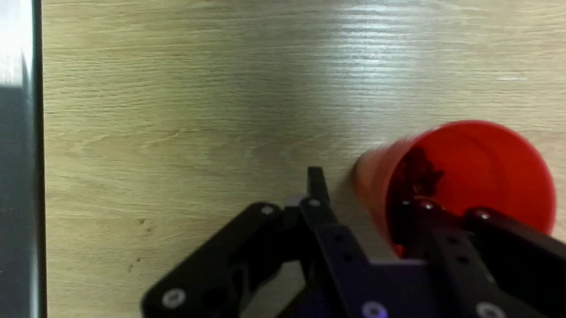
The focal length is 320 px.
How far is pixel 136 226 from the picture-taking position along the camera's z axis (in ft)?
0.801

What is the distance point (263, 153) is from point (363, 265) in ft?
0.534

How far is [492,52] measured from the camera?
23.8 cm

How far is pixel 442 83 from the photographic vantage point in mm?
239

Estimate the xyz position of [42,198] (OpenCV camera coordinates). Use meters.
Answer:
(-0.185, 0.030, 0.247)

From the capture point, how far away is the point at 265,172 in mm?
242

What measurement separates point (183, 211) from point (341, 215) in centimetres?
11.8

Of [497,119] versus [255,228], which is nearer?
[255,228]

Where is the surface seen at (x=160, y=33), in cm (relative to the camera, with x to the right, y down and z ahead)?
(-9.2, -9.3, 23.9)

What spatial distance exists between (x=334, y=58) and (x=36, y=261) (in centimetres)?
27.4

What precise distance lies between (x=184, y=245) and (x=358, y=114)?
0.535 ft

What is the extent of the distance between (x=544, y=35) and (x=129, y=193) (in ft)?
1.076

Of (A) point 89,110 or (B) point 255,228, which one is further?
(A) point 89,110

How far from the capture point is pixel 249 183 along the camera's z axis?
242mm

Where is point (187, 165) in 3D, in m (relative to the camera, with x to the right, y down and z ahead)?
(-0.073, 0.004, 0.242)

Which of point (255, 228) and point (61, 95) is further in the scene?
point (61, 95)

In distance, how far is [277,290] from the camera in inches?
9.63

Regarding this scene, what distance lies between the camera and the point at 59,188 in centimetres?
24.4

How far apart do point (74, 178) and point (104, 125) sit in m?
0.046

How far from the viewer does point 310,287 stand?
8.8 centimetres

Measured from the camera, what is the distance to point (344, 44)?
0.239 meters
